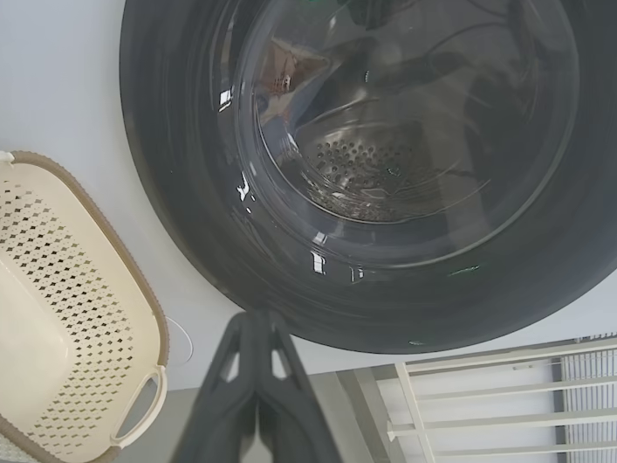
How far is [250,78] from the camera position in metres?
0.377

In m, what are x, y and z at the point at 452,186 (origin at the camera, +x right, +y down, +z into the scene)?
(0.129, -0.040, 0.403)

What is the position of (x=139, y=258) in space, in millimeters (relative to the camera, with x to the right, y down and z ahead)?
(-191, 30, 470)

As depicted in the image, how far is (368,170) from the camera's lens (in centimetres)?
41.4

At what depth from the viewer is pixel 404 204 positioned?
423 millimetres

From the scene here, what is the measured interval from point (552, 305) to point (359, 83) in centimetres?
26.0

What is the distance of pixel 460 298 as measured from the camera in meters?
0.411

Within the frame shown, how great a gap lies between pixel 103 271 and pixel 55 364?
0.132 meters

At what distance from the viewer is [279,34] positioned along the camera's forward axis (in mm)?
358

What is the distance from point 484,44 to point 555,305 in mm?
233

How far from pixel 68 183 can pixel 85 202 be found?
0.025 m

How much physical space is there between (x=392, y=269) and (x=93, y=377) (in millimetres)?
352

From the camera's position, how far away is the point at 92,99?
38.0 cm

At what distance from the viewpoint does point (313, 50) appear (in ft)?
1.199

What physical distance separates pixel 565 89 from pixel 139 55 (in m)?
0.326

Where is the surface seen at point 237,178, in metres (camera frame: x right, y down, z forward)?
(-0.066, -0.049, 0.398)

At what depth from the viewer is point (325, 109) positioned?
1.282 feet

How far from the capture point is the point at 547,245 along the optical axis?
38.4 cm
